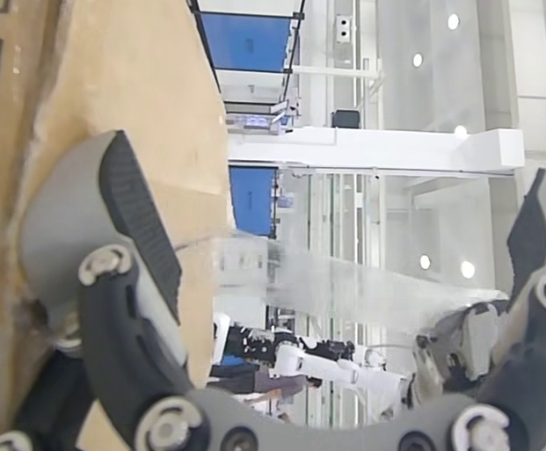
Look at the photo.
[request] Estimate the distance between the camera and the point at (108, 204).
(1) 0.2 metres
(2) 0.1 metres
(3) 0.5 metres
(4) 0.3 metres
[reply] (2)
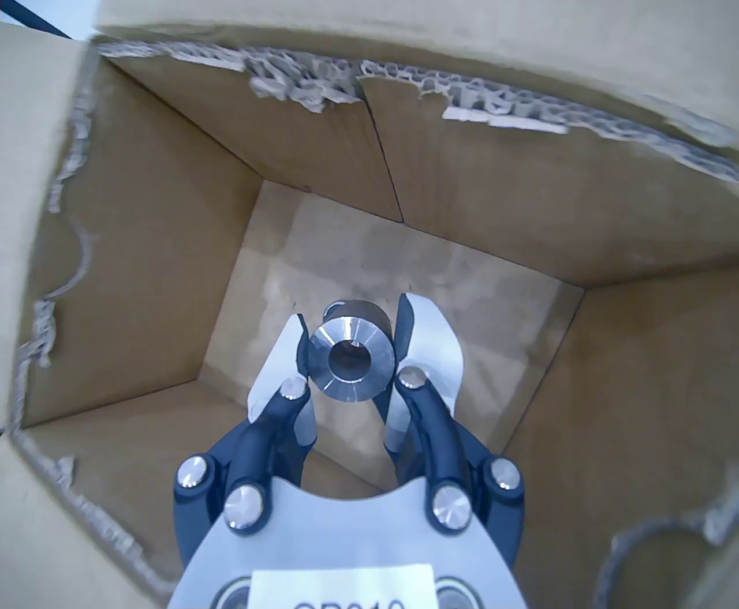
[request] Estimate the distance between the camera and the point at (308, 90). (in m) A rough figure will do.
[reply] 0.1 metres
